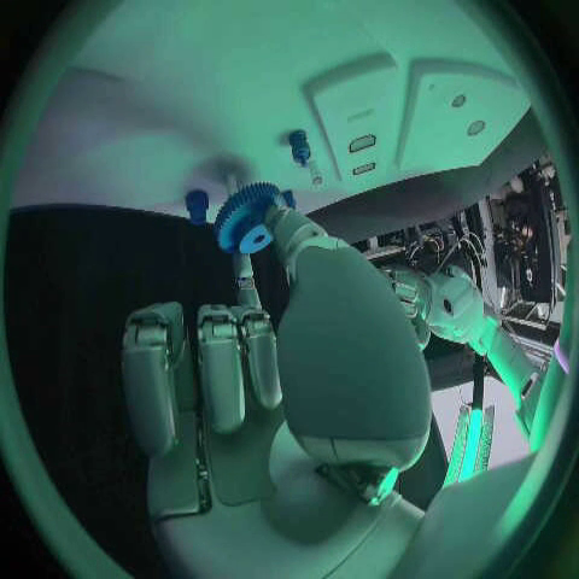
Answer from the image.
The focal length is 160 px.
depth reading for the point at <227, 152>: 9.8 cm
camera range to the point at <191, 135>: 7.3 cm
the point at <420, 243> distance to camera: 91.5 cm
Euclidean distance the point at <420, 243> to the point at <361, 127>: 125.1 cm
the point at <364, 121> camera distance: 8.0 cm
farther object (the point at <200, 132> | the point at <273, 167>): The point at <273, 167>
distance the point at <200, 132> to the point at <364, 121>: 10.7 cm
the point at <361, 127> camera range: 8.6 cm
